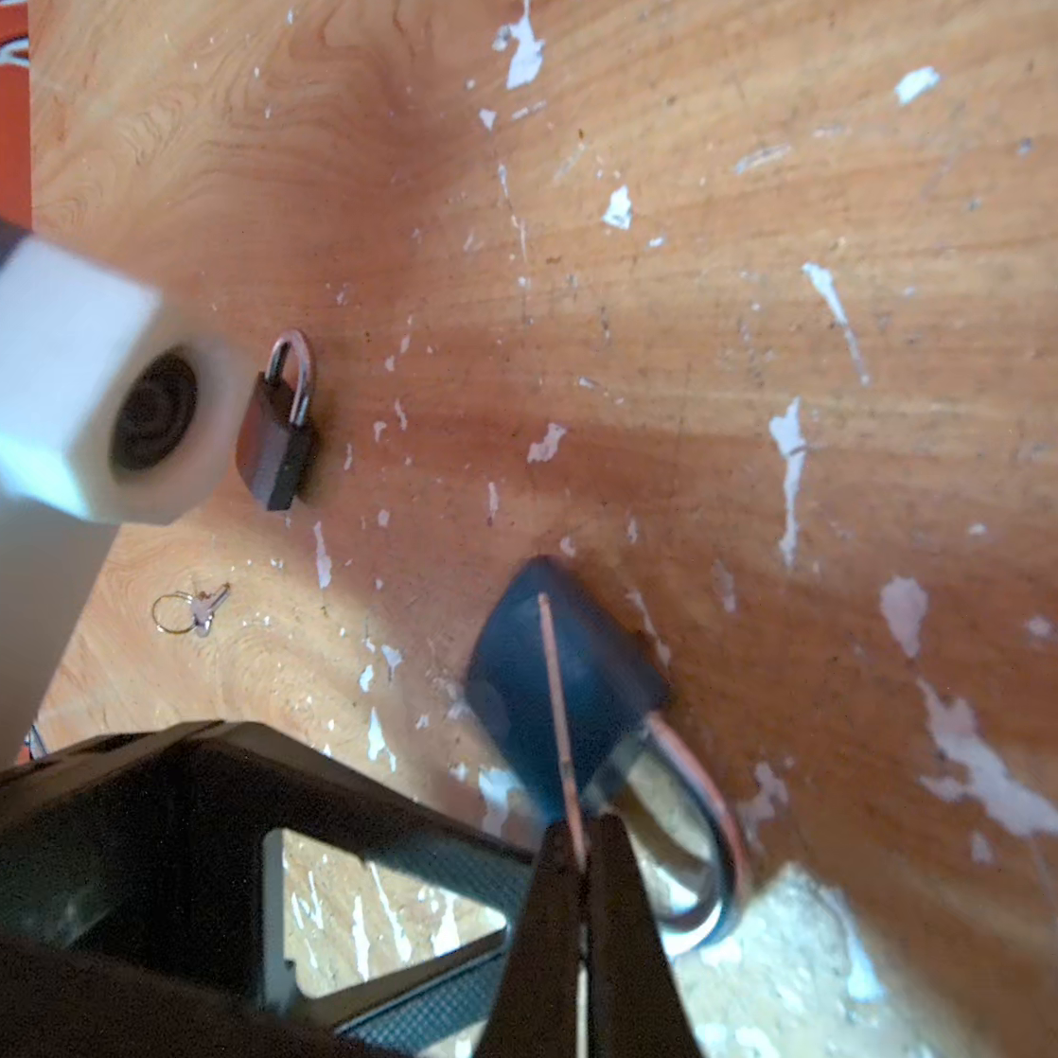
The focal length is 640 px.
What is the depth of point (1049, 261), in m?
0.076
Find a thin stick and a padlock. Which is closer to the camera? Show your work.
Thin stick: pixel (559, 704), depth ≈ 11.3 cm
Padlock: pixel (275, 444), depth ≈ 19.1 cm
Compare the depths: 11.3 < 19.1
Closer to the camera: thin stick
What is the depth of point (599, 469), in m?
0.123
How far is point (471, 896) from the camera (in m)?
0.116
